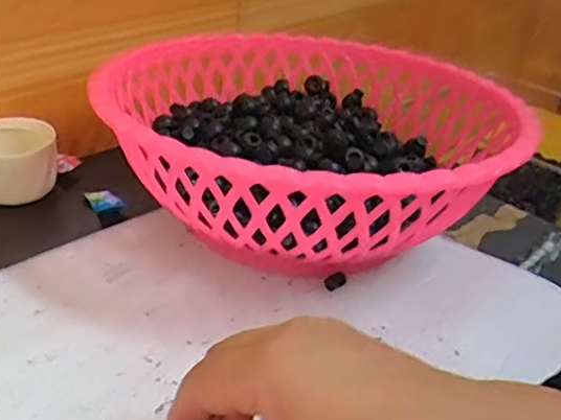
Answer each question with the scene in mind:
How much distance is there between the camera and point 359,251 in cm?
39.6

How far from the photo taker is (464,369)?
0.386 m

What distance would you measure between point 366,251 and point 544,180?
0.818 metres

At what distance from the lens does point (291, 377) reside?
0.738ft

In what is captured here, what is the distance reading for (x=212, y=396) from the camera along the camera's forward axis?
0.241 meters

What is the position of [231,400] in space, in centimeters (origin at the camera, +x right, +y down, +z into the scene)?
(-1.8, 7.0, 23.6)

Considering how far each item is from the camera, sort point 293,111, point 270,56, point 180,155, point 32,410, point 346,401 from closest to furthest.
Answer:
point 346,401 → point 32,410 → point 180,155 → point 293,111 → point 270,56

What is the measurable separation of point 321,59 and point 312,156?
0.192m

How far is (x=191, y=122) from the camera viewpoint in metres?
0.512

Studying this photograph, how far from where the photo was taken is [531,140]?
1.390 ft

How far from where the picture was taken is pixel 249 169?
341 mm

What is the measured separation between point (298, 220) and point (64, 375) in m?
0.154

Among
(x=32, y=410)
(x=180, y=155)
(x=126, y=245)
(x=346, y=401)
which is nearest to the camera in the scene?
(x=346, y=401)

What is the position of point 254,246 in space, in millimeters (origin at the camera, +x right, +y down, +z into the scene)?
(-16, 22, 399)

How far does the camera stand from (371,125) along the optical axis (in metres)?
0.546

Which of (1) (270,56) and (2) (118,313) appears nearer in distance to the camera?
(2) (118,313)

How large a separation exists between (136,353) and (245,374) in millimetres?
152

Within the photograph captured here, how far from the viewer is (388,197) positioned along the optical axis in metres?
0.353

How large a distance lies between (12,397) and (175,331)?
98mm

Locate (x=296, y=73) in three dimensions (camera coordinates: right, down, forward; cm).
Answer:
(1.5, -12.9, 60.8)

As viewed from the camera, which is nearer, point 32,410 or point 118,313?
point 32,410

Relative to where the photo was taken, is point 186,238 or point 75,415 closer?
point 75,415

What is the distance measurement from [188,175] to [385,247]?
0.128m
